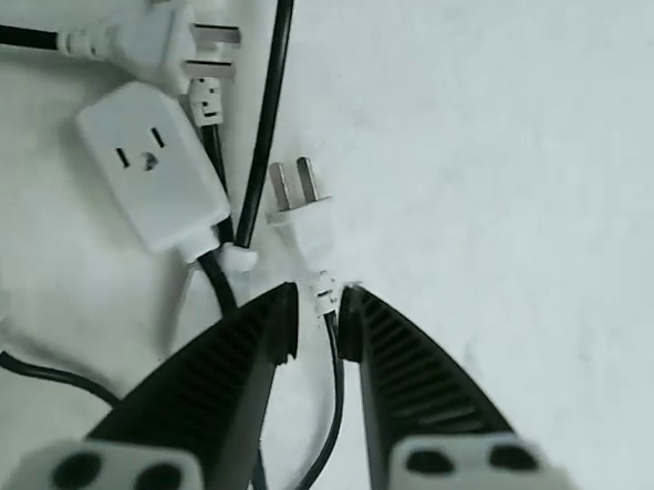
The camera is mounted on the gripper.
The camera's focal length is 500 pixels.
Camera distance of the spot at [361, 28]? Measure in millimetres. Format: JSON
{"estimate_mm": 173}
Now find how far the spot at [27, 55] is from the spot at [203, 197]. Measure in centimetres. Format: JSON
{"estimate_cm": 7.7}
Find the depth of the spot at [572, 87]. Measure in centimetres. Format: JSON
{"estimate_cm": 18.6}
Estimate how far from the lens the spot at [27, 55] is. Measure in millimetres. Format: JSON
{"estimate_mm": 160}
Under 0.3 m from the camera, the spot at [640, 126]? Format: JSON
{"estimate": true}
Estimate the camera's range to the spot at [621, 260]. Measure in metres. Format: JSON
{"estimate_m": 0.201}
